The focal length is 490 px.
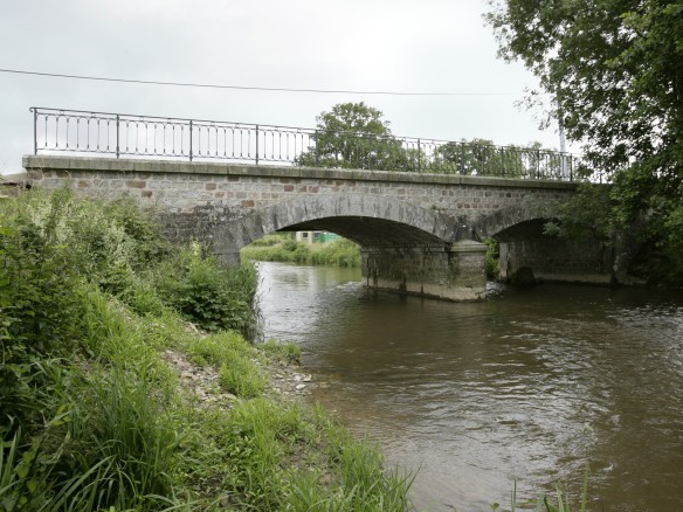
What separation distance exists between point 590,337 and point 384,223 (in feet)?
18.6

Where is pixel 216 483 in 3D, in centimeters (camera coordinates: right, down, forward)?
(-65, 119, 265)

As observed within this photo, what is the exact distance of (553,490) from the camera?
3.24 m

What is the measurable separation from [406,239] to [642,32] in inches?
280

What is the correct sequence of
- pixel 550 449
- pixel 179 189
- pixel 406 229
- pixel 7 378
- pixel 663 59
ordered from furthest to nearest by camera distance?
1. pixel 406 229
2. pixel 179 189
3. pixel 663 59
4. pixel 550 449
5. pixel 7 378

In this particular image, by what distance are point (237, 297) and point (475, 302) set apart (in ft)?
22.4

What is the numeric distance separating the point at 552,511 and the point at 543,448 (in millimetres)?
1336

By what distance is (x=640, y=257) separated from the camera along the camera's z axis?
14.8 meters

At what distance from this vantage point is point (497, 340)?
7.87 meters

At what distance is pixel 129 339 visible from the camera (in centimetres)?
372

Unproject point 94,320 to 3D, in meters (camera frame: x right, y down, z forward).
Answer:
(-1.82, 0.48, 3.73)

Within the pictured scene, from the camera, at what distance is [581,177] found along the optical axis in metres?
12.8

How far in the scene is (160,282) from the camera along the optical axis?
21.3 feet

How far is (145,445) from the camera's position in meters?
2.42

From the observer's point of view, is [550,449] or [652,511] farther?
[550,449]

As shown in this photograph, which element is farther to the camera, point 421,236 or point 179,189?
point 421,236

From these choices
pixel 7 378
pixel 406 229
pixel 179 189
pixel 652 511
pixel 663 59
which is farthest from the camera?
pixel 406 229

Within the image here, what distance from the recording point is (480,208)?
12447 millimetres

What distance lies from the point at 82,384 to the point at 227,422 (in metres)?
0.88

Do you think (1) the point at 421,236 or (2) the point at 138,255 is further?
(1) the point at 421,236

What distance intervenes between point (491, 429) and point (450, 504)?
4.47ft

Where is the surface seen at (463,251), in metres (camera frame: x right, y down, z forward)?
(3.02, -0.10, 11.91)

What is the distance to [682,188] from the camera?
310 inches
